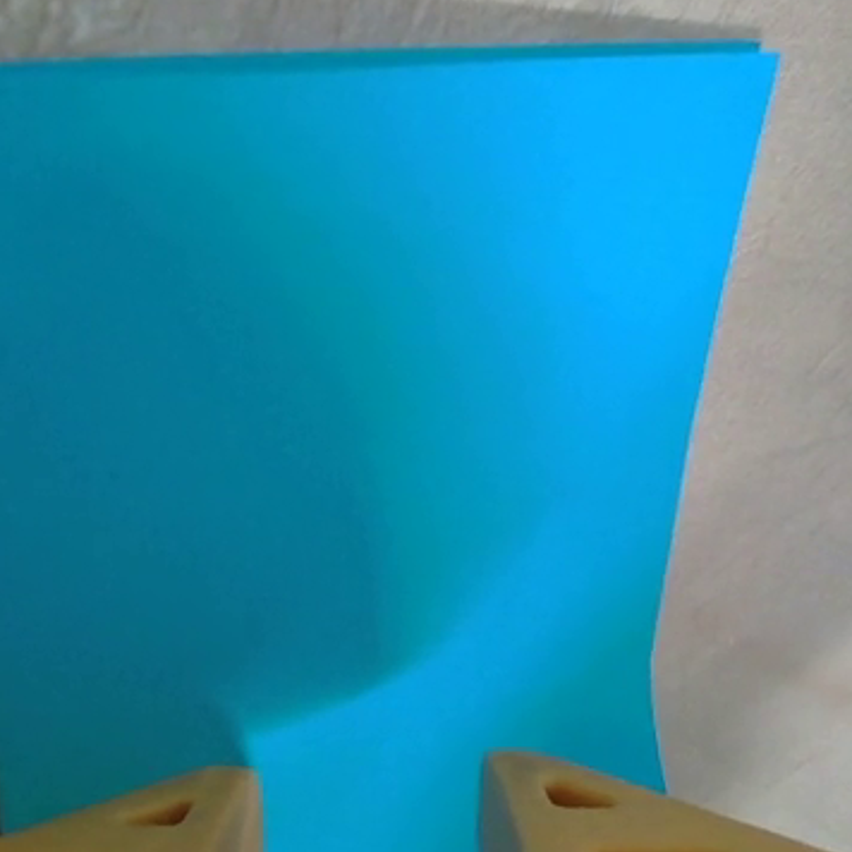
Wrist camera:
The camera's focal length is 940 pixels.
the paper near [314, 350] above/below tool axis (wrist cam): up: 4.5 cm
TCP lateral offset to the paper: left: 0.4 cm
